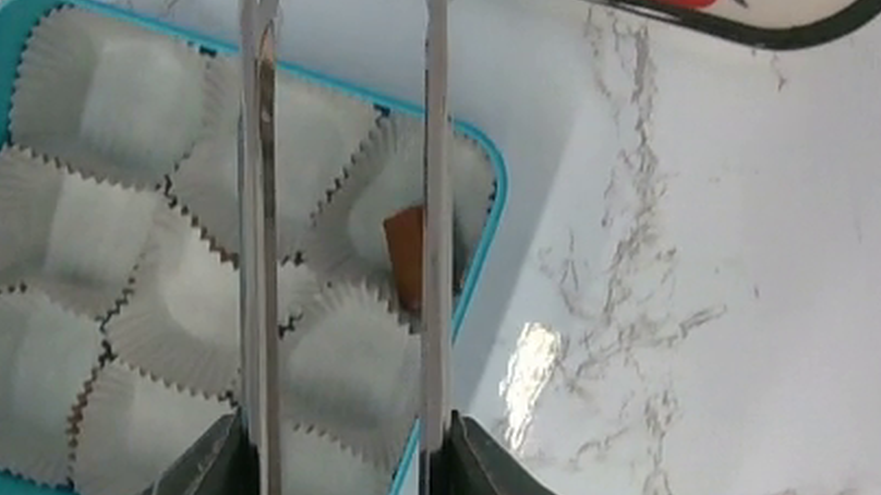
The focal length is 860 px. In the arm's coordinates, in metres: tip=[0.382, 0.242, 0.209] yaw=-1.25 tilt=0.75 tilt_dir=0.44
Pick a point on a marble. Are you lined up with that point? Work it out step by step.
Marble: pixel (759, 334)
Spot straight below the gripper: (395, 316)
Error right in the image: about 0.139 m
Error up in the image: about -0.008 m
Image right, in the arm's axes = (cos(yaw), sin(yaw)) = (cos(-1.25), sin(-1.25)) = (0.315, -0.949)
Image up, in the arm's axes = (-sin(yaw), cos(yaw)) = (0.949, 0.315)
Move = error right * image right + error up * image up = 0.139 * (0.315, -0.949) + (-0.008) * (0.949, 0.315) = (0.036, -0.134) m
Target = tip + move = (0.382, 0.242) + (0.036, -0.134) = (0.418, 0.108) m
Length of the move = sqrt(0.036^2 + (-0.134)^2) = 0.139 m
Lined up (within 0.02 m)? 0.139 >= 0.02, so no
